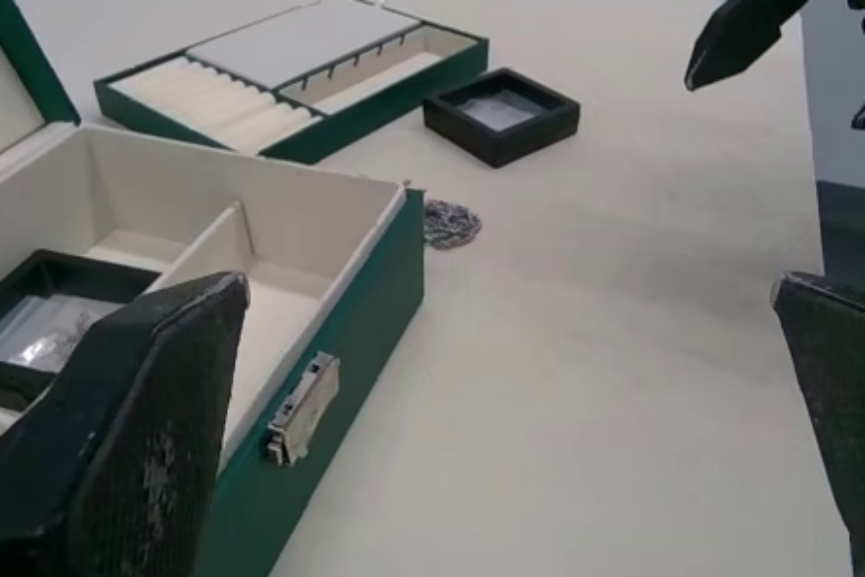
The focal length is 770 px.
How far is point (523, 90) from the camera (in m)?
0.487
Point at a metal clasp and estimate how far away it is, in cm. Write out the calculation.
Location: (292, 428)
Edges: (276, 461), (330, 356)
Size in pixels = √((330 - 276)² + (461 - 356)²) = 118 px
Physical size ≈ 3.4 cm
Distance = focal length × physical size / size in pixels = 770 × 3.4 / 118 = 22.2 cm
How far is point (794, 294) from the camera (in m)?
0.098
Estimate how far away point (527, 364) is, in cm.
30.3
